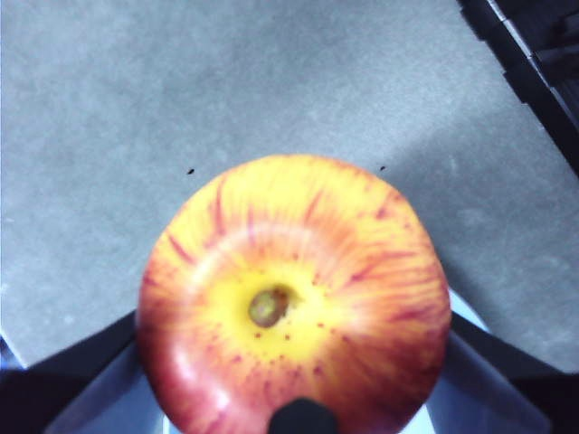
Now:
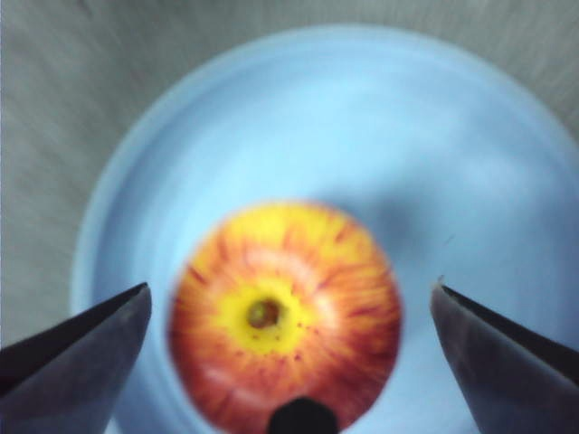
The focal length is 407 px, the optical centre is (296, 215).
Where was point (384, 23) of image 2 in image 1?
hidden
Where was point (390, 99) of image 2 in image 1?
hidden
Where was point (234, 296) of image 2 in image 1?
moved
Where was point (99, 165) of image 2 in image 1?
hidden
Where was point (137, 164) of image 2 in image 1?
hidden
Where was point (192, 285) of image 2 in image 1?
moved
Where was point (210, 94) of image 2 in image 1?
hidden
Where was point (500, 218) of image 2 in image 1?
hidden
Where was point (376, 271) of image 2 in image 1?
moved
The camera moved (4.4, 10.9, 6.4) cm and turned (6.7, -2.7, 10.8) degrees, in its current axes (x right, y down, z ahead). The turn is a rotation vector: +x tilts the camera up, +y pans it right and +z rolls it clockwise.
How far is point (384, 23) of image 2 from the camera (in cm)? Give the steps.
In image 1: hidden, so can't triangulate
Estimated depth: about 18.6 cm
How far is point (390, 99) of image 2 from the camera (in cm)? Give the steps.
In image 1: hidden, so can't triangulate
Estimated depth: about 17.9 cm
